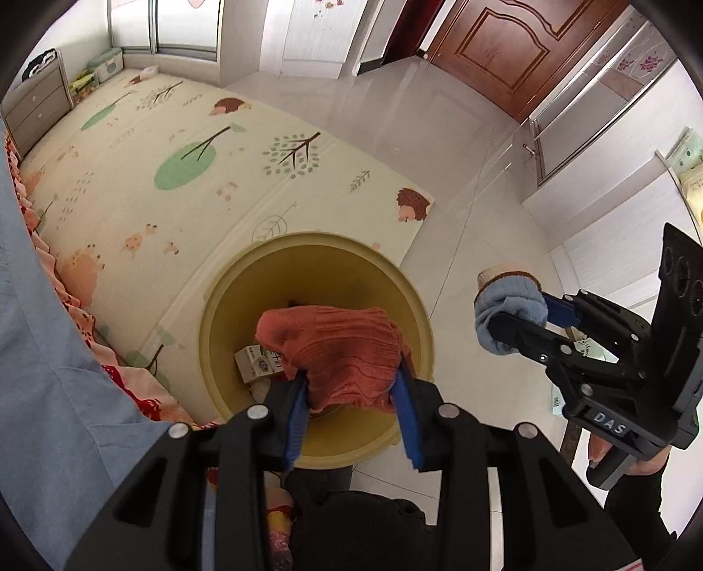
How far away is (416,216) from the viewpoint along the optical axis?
2.459 ft

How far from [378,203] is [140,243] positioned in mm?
645

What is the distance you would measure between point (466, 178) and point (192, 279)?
97.8 cm

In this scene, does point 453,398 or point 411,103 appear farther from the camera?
point 411,103

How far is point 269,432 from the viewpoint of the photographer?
7.2cm

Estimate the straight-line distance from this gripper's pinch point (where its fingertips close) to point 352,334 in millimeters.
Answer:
35

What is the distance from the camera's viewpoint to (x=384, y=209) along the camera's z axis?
0.723 metres

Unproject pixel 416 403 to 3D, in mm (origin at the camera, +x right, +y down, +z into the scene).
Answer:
(21, 36, 82)

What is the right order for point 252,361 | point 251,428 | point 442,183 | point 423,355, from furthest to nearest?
point 442,183, point 252,361, point 423,355, point 251,428

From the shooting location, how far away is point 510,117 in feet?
4.869

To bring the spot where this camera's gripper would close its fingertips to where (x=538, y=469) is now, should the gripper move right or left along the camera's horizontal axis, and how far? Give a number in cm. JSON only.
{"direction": "right", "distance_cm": 4.9}

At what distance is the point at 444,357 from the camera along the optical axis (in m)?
0.635

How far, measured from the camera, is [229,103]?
718 millimetres

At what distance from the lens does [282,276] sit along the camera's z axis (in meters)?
0.395

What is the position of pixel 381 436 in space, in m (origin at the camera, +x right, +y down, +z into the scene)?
(0.033, 0.163, 0.280)

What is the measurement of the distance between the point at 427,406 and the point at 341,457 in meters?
0.229

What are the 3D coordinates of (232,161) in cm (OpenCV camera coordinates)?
(-34.0, -37.5, 63.9)

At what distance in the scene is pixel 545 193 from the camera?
0.873m

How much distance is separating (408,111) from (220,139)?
81.1cm

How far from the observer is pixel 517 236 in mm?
894

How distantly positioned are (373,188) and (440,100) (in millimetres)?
970

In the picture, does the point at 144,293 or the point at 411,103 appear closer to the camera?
the point at 144,293

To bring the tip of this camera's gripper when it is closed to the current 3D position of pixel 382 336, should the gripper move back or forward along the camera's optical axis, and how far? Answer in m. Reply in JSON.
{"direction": "back", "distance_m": 0.026}

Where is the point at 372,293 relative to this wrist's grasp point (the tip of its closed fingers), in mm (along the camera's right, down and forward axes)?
(29, -38, 274)

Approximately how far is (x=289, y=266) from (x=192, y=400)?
13.71 inches

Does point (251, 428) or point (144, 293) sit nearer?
point (251, 428)

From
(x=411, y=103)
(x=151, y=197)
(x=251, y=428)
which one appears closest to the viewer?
(x=251, y=428)
